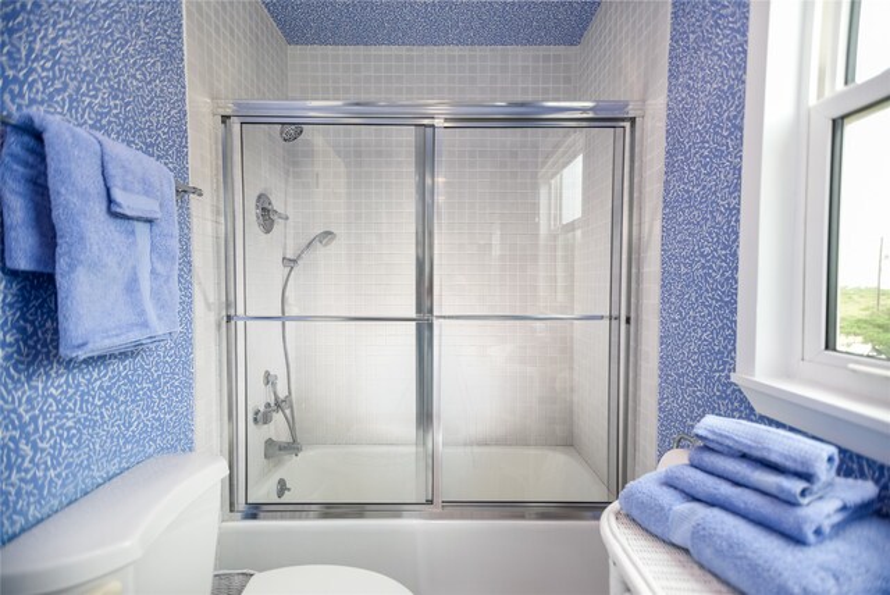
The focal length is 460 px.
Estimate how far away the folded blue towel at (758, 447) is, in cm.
73.3
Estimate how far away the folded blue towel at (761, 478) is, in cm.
72.6
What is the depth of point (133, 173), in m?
1.062
